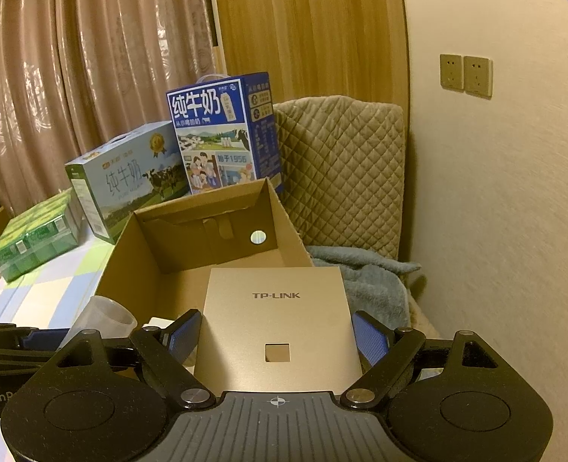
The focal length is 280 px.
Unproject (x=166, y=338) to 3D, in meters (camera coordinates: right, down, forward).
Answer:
(-0.044, 0.040, 0.094)

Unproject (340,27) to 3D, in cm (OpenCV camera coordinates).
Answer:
(14.7, -51.8, 57.1)

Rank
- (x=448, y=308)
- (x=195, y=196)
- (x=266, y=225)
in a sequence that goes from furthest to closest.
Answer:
(x=448, y=308) > (x=266, y=225) > (x=195, y=196)

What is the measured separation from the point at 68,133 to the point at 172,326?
66.90 inches

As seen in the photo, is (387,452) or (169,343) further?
(169,343)

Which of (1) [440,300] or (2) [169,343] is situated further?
(1) [440,300]

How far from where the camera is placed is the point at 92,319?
0.148 metres

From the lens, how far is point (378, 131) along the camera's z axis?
2.201 feet

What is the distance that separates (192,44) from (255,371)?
1554mm

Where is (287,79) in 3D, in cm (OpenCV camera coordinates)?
(1.1, -37.2, 62.4)

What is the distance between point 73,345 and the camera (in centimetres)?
6.5

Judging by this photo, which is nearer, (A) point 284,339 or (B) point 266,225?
(A) point 284,339

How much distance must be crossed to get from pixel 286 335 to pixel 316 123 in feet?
2.000

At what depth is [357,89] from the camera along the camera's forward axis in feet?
2.189

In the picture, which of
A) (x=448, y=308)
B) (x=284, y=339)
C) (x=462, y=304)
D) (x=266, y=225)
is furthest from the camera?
(x=448, y=308)

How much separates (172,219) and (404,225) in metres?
0.773

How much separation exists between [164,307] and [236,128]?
35.3cm

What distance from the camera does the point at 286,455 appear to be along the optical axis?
3.9cm

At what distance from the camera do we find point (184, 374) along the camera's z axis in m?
0.064

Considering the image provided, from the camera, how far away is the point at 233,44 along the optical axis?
555mm

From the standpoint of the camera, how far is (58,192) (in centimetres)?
133.5

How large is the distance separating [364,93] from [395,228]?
39.5 centimetres

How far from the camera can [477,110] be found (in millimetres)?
474
